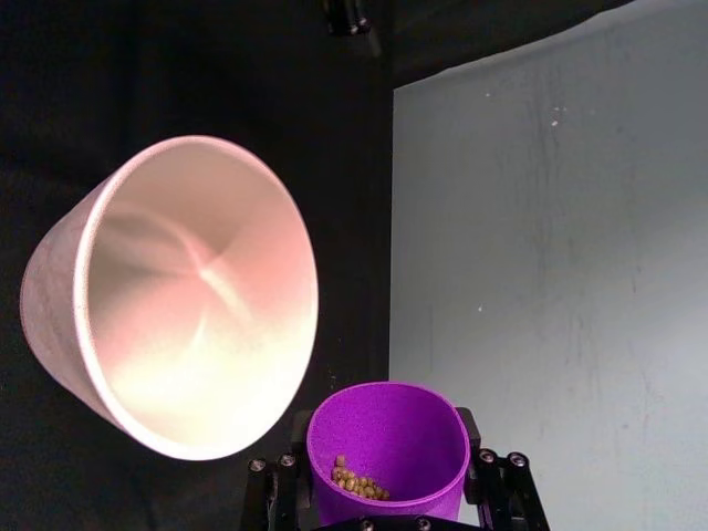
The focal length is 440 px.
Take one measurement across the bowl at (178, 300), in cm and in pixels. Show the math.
Real size ~ 12.9 cm
Edge pixels: (85, 197), (290, 402)
Apparent size = sqrt((290 - 85)**2 + (402 - 197)**2) = 290 px
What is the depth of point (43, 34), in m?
0.20
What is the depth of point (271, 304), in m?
0.25
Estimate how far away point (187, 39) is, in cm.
28.0
